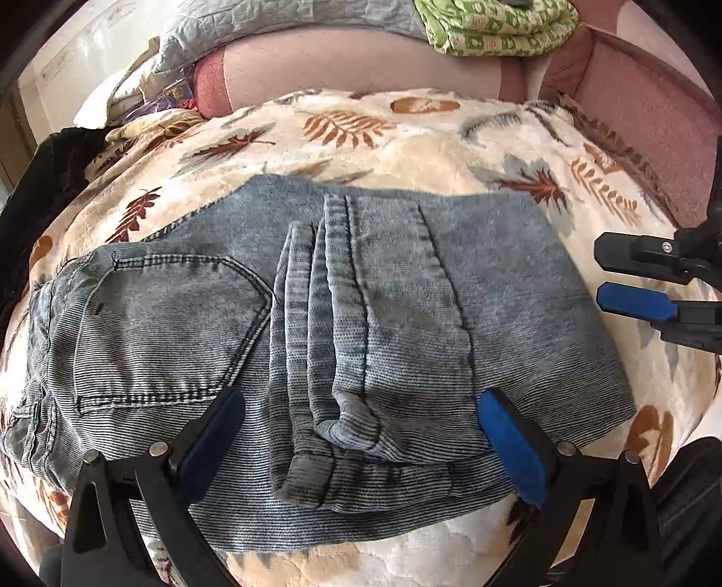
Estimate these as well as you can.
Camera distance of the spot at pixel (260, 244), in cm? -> 17.2 cm
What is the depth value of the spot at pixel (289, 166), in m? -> 0.248 m
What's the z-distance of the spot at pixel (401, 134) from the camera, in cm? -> 24.1 cm
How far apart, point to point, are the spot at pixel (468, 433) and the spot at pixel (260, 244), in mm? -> 161 mm
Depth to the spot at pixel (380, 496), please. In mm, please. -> 84 mm
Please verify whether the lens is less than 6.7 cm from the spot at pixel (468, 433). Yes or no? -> No
